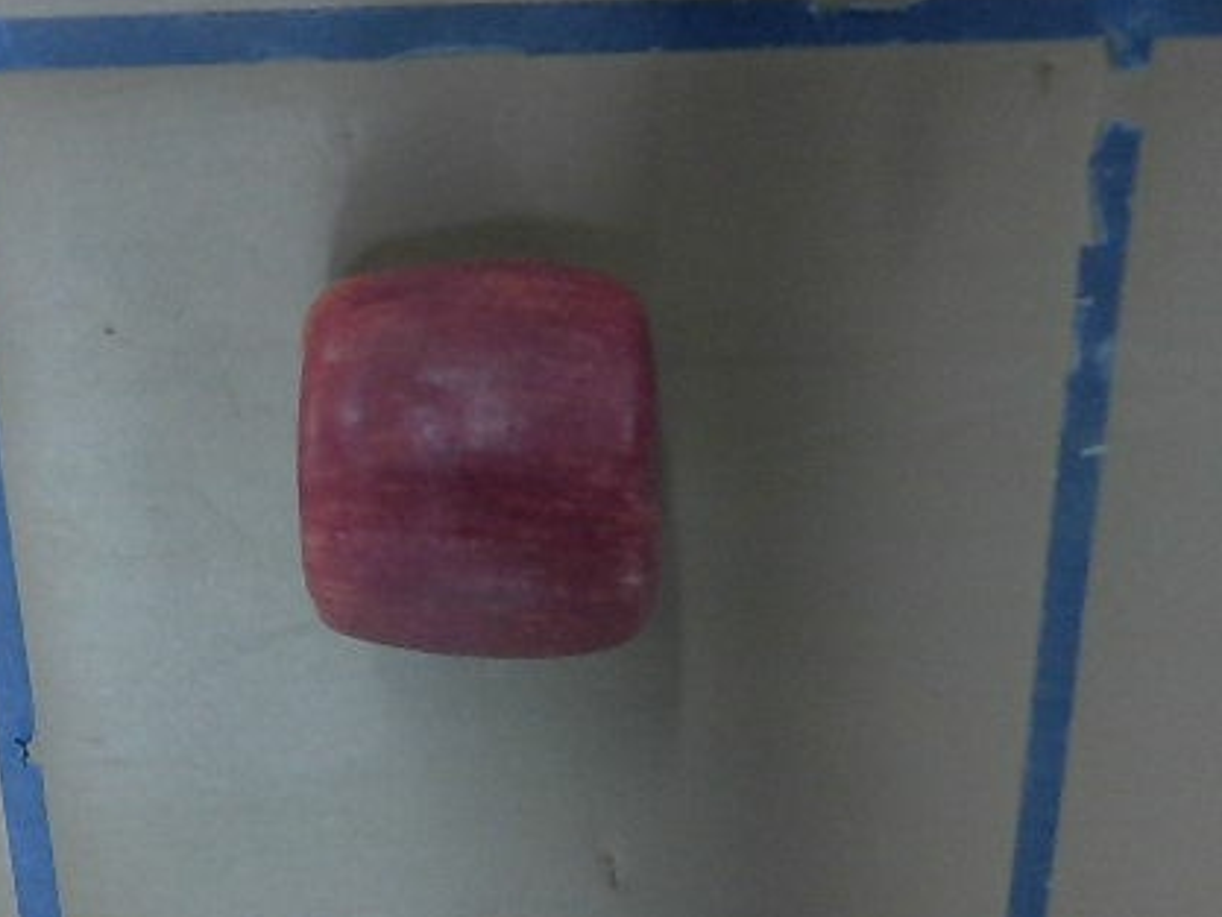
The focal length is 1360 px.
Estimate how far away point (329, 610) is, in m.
0.255
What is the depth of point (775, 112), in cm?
24.6
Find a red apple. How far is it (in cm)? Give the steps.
Pixel: (476, 402)
Opposite edges: (479, 262), (479, 654)
Apparent span = 654 - 262 = 392 px
True span ≈ 7.2 cm
Distance = focal length * true span / apparent span = 1360 * 7.2 / 392 = 25.0 cm
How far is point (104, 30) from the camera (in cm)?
24.1
